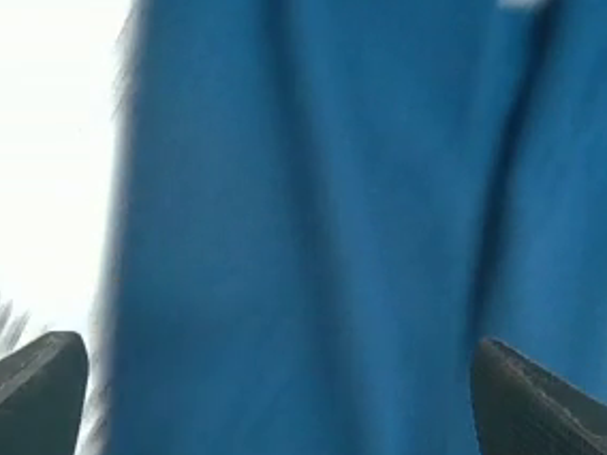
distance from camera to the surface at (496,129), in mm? 244 millimeters.
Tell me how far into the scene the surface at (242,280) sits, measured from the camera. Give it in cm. 20.8 centimeters.
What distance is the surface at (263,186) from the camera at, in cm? 20.6 centimeters.
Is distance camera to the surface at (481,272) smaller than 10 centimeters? No.
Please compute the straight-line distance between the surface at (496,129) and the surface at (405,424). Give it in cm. 8.9 centimeters.
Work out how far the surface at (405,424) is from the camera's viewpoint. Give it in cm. 23.8 centimeters.
